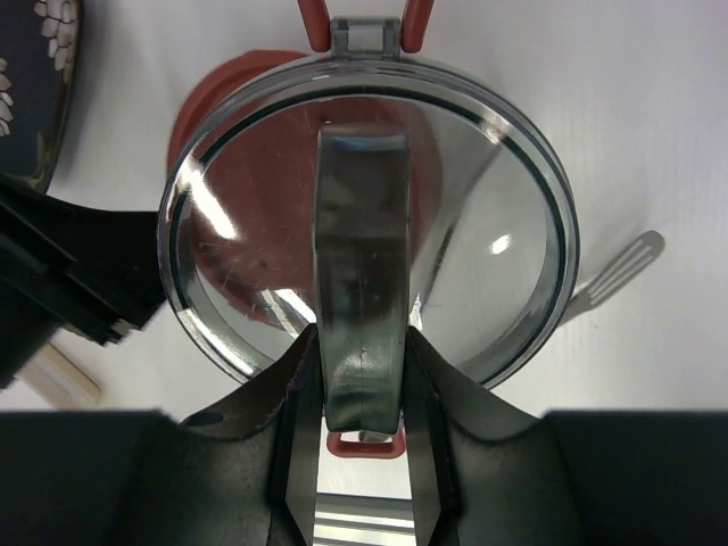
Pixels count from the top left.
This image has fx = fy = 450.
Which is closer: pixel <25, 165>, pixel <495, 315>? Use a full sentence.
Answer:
Between pixel <495, 315> and pixel <25, 165>, the nearer to the camera turns out to be pixel <495, 315>.
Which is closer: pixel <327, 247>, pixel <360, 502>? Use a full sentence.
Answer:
Between pixel <360, 502> and pixel <327, 247>, the nearer to the camera turns out to be pixel <327, 247>.
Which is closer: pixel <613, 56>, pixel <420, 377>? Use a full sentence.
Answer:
Between pixel <420, 377> and pixel <613, 56>, the nearer to the camera turns out to be pixel <420, 377>.
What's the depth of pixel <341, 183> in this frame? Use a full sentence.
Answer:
Measured from the camera, pixel <341, 183> is 4.2 inches away.
